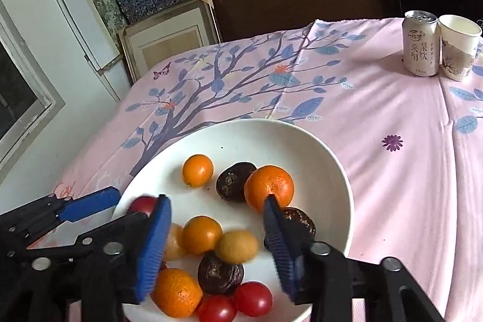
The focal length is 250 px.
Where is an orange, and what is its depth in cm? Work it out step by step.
Position in the image: (267, 180)
Endpoints: (244, 194), (293, 182)
Span in pixels = sqrt((293 - 244)^2 + (194 - 182)^2) = 50 px
True span: about 4.5 cm
Distance from the camera = focal length * true span / span in pixels = 250 * 4.5 / 50 = 22.5 cm
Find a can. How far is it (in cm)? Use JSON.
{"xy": [421, 33], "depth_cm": 24.1}
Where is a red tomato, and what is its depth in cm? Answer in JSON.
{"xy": [253, 298], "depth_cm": 15.6}
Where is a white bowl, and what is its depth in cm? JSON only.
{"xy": [262, 142], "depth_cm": 29.2}
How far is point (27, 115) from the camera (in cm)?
108.0
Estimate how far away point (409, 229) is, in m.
0.163
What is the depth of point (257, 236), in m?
0.222
